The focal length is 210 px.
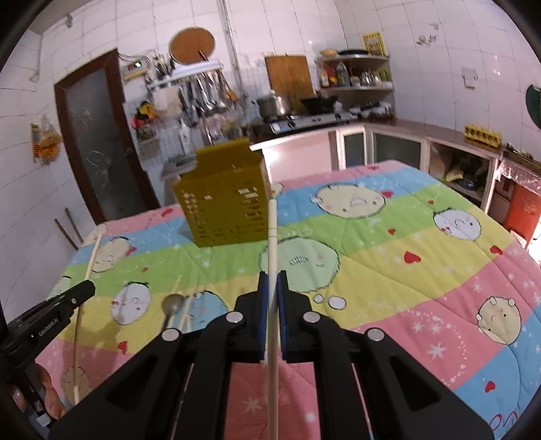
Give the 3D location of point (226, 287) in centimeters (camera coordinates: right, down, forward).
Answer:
(-6.4, 9.2, 28.0)

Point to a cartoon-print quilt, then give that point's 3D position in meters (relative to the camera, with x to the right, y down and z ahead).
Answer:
(405, 257), at (0.189, 0.049, 0.246)

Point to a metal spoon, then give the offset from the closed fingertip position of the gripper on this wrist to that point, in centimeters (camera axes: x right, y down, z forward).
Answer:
[171,304], offset (-14.5, 8.3, 13.1)

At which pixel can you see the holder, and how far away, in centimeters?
(225, 199), 32.7 centimeters

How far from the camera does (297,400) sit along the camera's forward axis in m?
0.14

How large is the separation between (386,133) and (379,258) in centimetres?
142.7

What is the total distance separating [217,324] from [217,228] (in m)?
0.30

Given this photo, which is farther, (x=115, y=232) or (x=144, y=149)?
(x=144, y=149)

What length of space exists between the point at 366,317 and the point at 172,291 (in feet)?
0.90

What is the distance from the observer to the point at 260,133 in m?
1.40

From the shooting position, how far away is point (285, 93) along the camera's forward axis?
5.252ft

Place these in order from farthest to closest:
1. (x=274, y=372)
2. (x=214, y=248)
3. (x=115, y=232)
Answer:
(x=115, y=232) → (x=214, y=248) → (x=274, y=372)

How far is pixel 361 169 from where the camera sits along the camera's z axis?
521mm

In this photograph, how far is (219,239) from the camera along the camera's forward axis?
0.37m

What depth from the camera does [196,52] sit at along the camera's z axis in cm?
115.1

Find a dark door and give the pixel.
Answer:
[98,142]

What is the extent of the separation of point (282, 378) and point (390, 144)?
5.356 feet

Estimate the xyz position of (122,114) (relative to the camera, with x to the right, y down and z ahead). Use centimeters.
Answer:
(-115.0, -83.3, 113.9)

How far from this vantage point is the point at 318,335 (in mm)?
64

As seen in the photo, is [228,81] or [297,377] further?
[228,81]

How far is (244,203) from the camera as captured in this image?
330 mm
